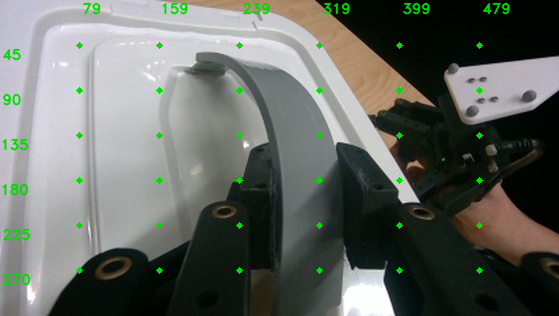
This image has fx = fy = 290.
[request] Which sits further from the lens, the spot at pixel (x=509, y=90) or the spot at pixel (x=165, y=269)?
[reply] The spot at pixel (x=509, y=90), by depth.
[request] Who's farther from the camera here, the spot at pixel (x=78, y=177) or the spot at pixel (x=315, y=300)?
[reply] The farther one is the spot at pixel (x=78, y=177).
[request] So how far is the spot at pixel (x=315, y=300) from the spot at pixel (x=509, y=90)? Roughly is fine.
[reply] That's roughly 8in.
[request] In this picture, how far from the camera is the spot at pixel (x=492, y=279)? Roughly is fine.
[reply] Depth: 2in.
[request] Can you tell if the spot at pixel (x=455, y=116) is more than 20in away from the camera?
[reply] no
